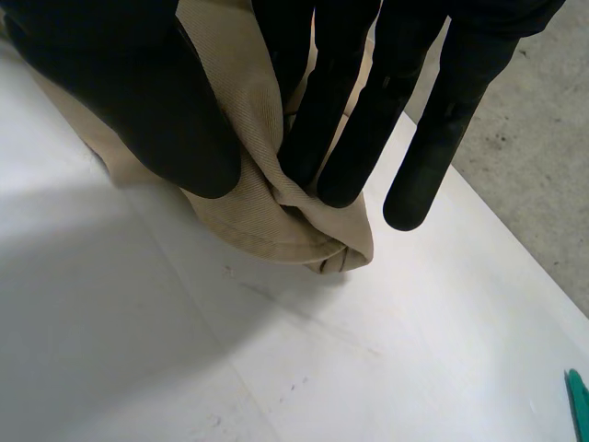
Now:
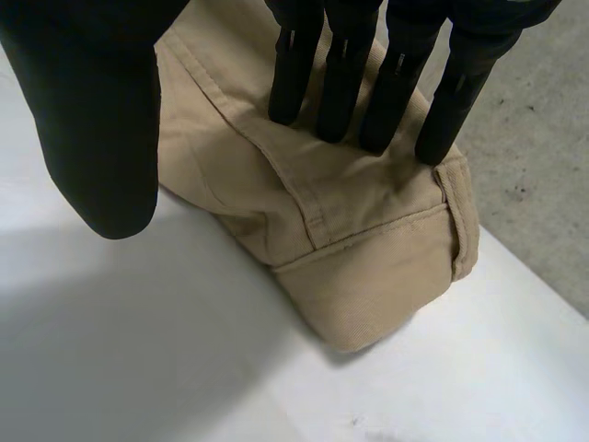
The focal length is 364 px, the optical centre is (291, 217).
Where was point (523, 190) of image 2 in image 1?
[503, 138]
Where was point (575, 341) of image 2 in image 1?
[517, 279]
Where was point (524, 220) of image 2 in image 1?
[500, 169]
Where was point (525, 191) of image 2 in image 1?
[506, 139]
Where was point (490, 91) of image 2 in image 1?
hidden
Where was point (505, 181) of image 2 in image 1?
[487, 129]
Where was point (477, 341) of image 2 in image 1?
[395, 247]
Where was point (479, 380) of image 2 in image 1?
[383, 275]
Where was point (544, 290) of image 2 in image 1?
[505, 237]
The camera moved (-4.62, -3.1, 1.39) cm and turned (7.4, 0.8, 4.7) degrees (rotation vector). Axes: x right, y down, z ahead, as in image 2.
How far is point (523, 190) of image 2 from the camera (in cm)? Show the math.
In image 1: (503, 138)
Lens distortion: small
With the camera's turn undone = (503, 138) rotated by (-7.4, -0.8, -4.7) degrees = (487, 170)
Disparity in x = 487 - 523 = -36 px
Pixels from centre = 487 - 291 = 196 px
Depth = (focal length · move right - pixels from centre · move ahead) / disparity = (364 · (-4.62) - 196 · 1.39) / (-36) = (-1681.68 - 272.44) / (-36) = -1954.12 / (-36) = 54.3 cm
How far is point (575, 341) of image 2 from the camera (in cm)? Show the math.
In image 1: (517, 279)
Lens distortion: small
With the camera's turn undone = (517, 279) rotated by (-7.4, -0.8, -4.7) degrees = (522, 309)
Disparity in x = 522 - 575 = -53 px
Pixels from centre = 522 - 291 = 231 px
Depth = (focal length · move right - pixels from centre · move ahead) / disparity = (364 · (-4.62) - 231 · 1.39) / (-53) = (-1681.68 - 321.09) / (-53) = -2002.77 / (-53) = 37.8 cm
